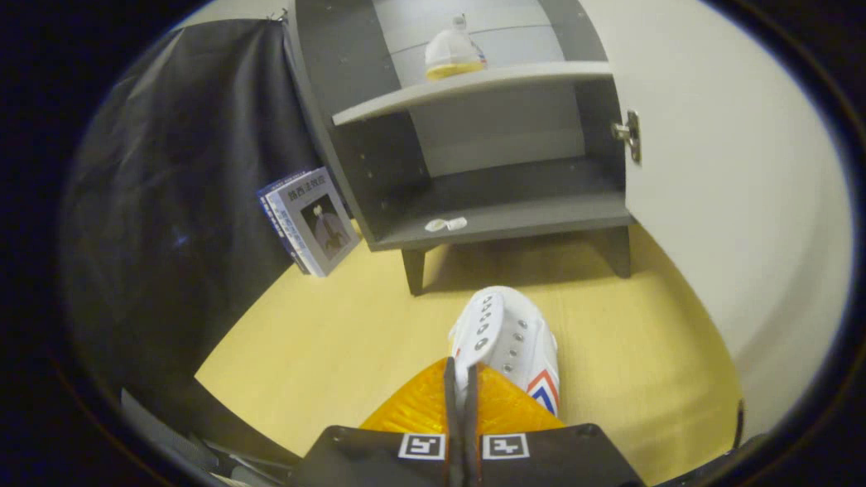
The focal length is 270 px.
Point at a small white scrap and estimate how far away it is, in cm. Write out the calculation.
Position in the image: (442, 224)
Edge pixels: (424, 226), (466, 223)
Size in the image = √((466 − 424)² + (226 − 223)²) = 42 px
Real size ≈ 5.7 cm
Depth = focal length × real size ÷ size in the image = 270 × 5.7 ÷ 42 = 36.6 cm
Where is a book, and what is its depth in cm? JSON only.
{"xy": [310, 219], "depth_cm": 54.1}
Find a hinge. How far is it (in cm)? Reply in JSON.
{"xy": [629, 135], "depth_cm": 21.3}
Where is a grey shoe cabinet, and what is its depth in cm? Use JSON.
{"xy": [498, 219], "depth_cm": 32.3}
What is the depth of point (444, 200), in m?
0.437
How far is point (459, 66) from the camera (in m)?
0.217
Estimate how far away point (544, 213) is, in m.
0.310
